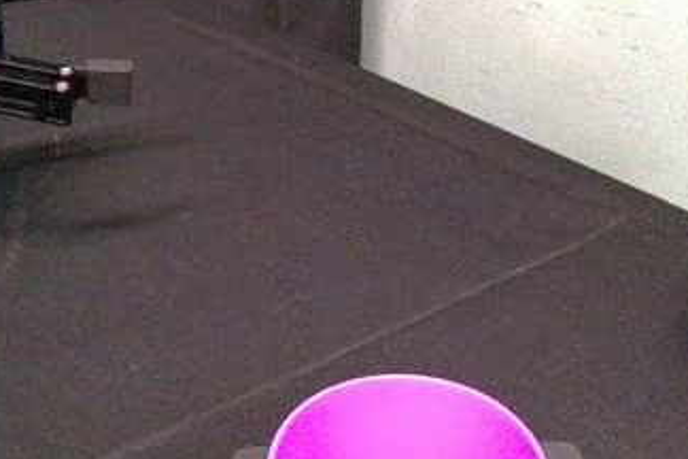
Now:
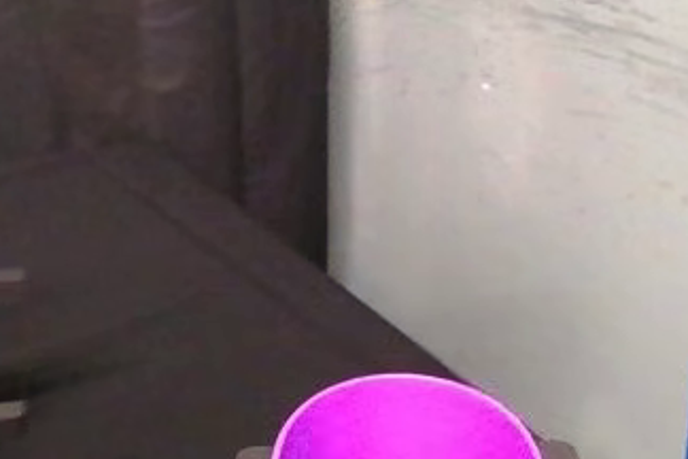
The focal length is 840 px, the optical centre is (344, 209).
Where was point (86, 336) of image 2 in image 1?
[151, 118]
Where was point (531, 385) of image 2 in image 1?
hidden
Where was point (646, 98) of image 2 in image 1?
out of view
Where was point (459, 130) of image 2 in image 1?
out of view
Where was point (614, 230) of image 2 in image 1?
[670, 63]
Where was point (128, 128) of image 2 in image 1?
out of view
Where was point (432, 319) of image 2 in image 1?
hidden
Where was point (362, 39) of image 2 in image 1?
out of view
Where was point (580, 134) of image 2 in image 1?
out of view
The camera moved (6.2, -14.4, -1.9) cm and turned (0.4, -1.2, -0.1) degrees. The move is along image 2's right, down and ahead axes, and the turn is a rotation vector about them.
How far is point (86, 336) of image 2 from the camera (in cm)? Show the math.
Same point in image 1: (151, 118)
Lens distortion: small
Corrected for the turn = (151, 118) rotated by (-0.4, 1.2, 0.1) degrees = (170, 124)
Parallax in y = 124 - 336 = -212 px
Pixels from centre = 124 - 209 = -85 px
Depth = (focal length * move down - pixels from centre * move ahead) / parallax = (840 * (-14.4) - (-85) * (-1.9)) / (-212) = (-12096 - 161.5) / (-212) = -12257.5 / (-212) = 57.8 cm
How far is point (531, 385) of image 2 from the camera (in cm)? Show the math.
Same point in image 1: hidden, so can't triangulate
Depth by eye ≈ 90.9 cm
